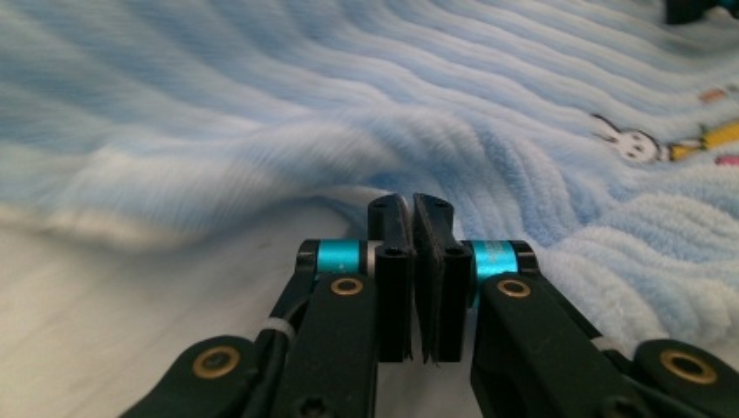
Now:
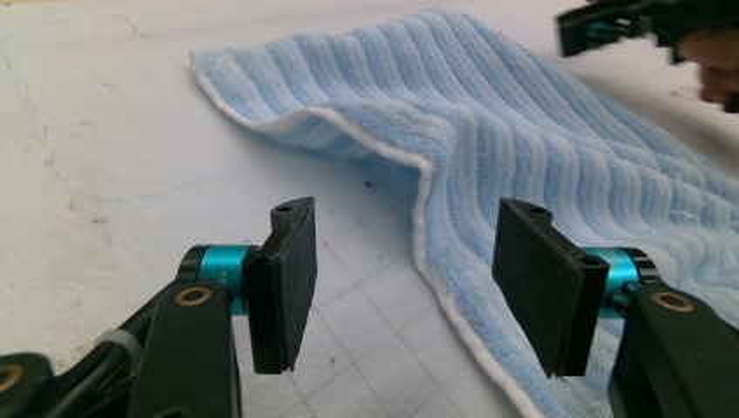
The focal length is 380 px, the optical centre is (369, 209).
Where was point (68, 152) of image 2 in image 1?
out of view
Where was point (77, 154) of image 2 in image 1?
out of view
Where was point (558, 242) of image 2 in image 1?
on the gripper
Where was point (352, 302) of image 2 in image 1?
out of view
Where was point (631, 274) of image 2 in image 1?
on the gripper
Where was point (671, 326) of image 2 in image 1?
on the gripper
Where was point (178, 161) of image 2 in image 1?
out of view
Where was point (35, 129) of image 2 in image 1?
out of view
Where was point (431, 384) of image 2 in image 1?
out of view
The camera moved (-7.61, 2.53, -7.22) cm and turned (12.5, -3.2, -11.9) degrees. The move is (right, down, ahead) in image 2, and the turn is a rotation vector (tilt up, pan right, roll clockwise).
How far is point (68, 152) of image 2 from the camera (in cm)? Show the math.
In image 1: out of view, so can't triangulate
Estimated depth: about 16.9 cm
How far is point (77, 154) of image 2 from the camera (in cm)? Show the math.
In image 1: out of view, so can't triangulate
Estimated depth: about 16.8 cm
